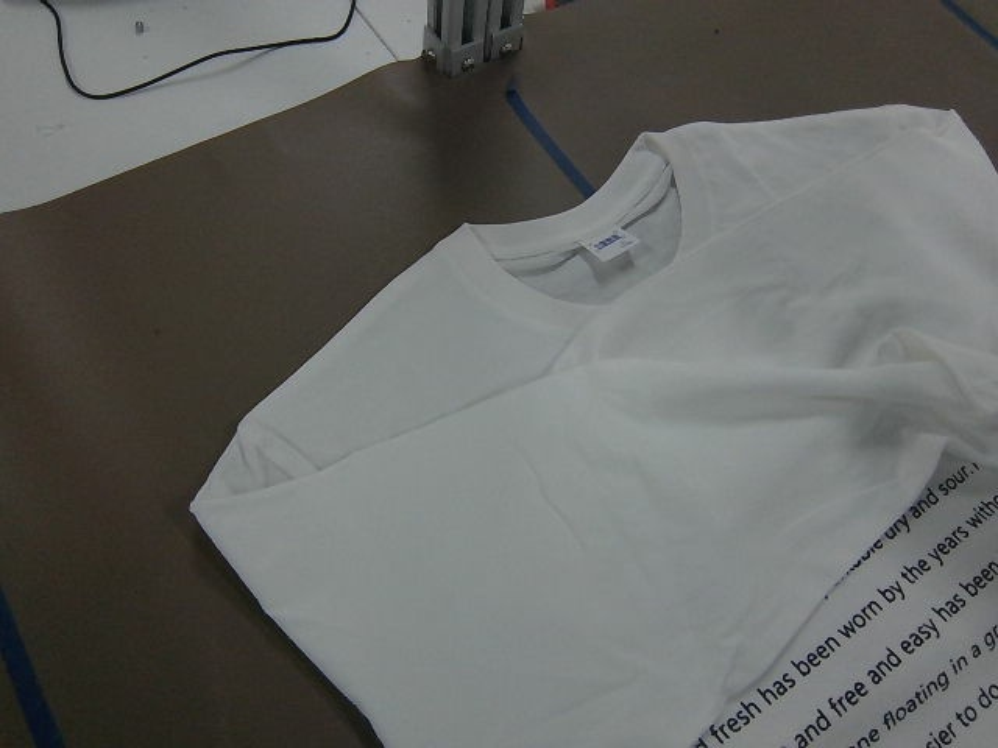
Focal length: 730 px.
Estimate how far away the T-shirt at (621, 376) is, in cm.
41.8
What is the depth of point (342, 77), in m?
0.649
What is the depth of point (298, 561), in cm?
35.8
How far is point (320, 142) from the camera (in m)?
0.478
